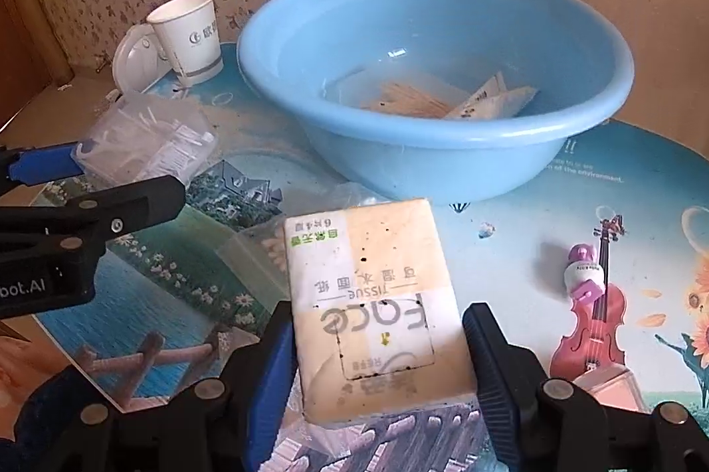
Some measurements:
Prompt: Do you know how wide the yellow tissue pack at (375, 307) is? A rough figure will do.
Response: About 4 cm

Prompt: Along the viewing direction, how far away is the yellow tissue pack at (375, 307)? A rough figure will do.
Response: About 10 cm

